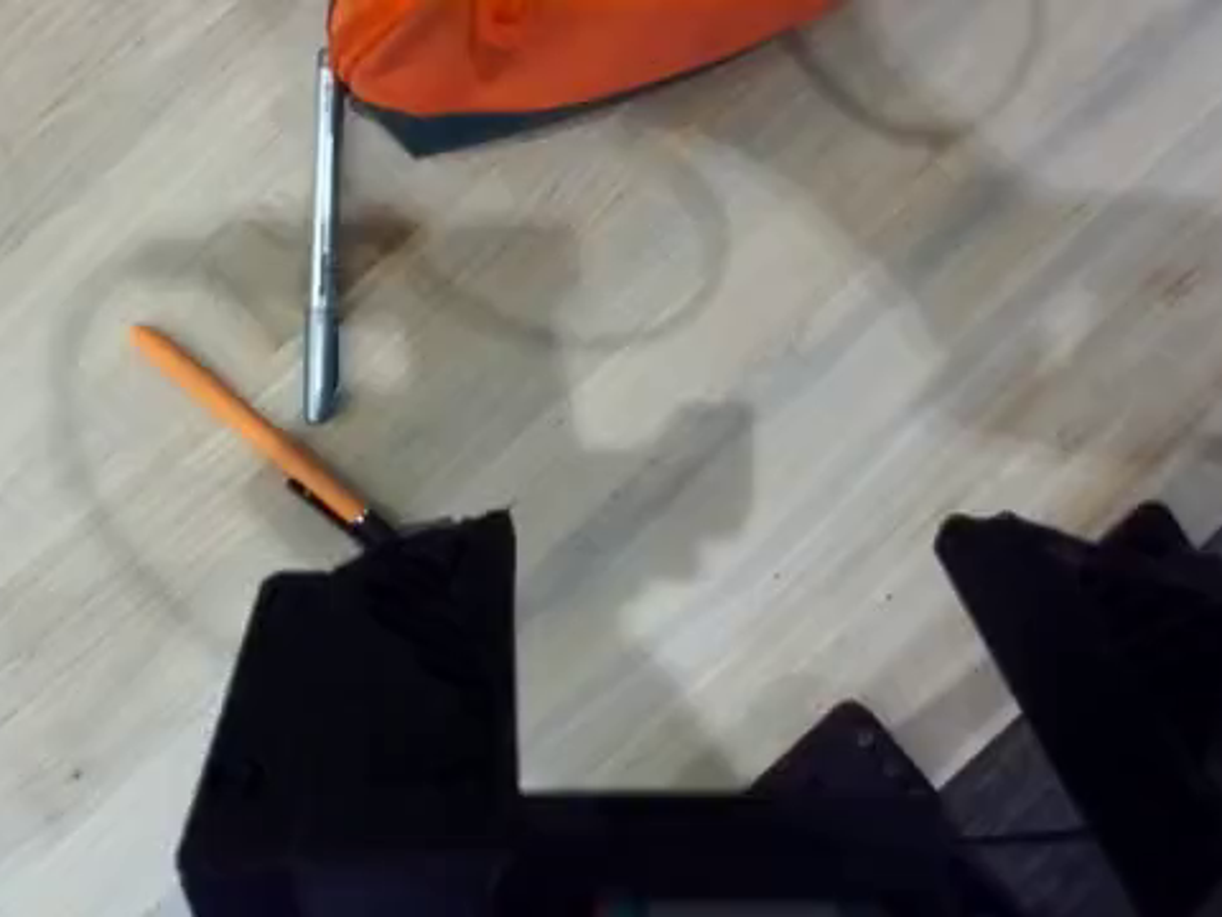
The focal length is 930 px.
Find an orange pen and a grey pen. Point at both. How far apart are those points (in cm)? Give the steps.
Orange pen: at (319, 487), depth ≈ 37.1 cm
Grey pen: at (319, 368), depth ≈ 36.5 cm
Offset across the image ≈ 4.7 cm
Depth offset = 37.1 - 36.5 = 0.6 cm
Total distance = √(offset across the image² + depth offset²) = √(4.7² + 0.6²) = 4.7 cm
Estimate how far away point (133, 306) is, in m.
0.360
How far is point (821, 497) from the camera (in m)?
0.419
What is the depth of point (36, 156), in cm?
34.7
